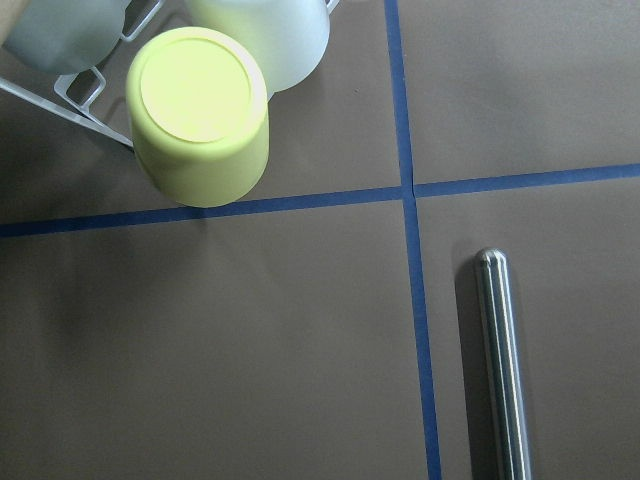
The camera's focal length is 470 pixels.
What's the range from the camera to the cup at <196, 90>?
7.5 in
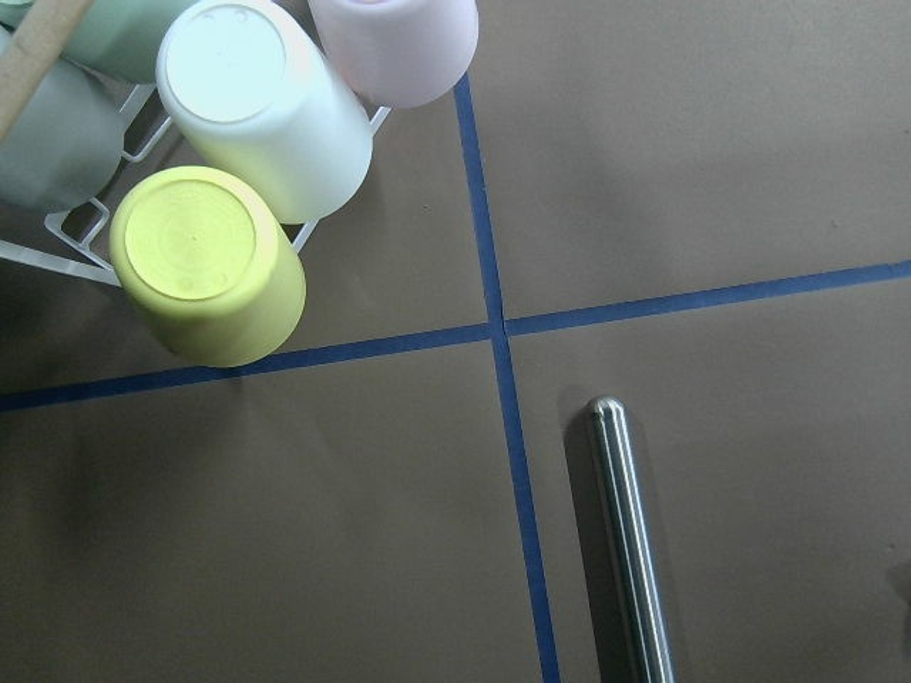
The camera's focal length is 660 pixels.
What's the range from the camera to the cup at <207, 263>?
9.2 in
